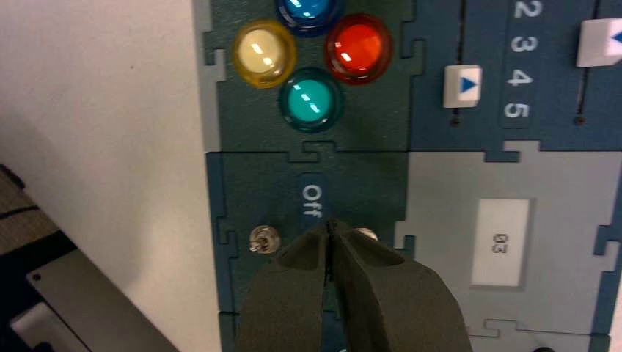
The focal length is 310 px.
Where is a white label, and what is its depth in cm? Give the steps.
Location: (502, 213)
Edges: (475, 239), (524, 244)
Size in the image = √((524 - 475)² + (244 - 239)²) = 49 px
Real size ≈ 2.5 cm
Distance = focal length · real size / size in the image = 310 · 2.5 / 49 = 15.8 cm
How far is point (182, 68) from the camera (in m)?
0.25
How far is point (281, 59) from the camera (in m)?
0.16
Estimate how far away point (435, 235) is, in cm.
17.2
